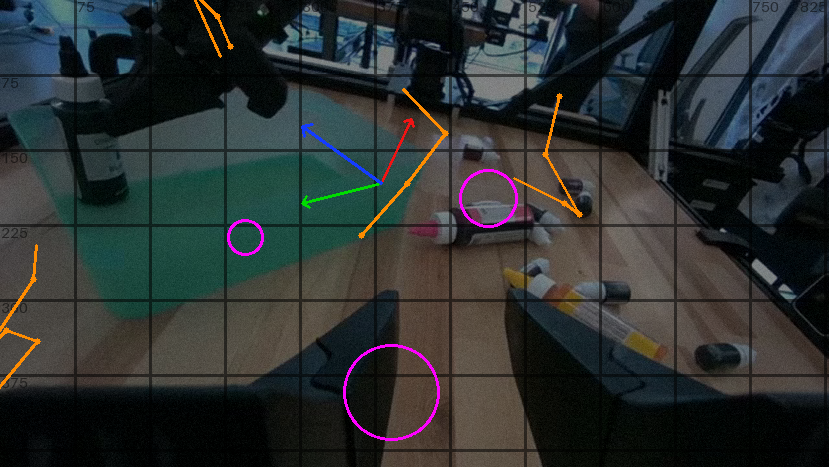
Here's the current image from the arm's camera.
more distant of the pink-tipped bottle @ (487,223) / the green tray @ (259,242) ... pink-tipped bottle
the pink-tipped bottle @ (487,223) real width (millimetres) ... 33
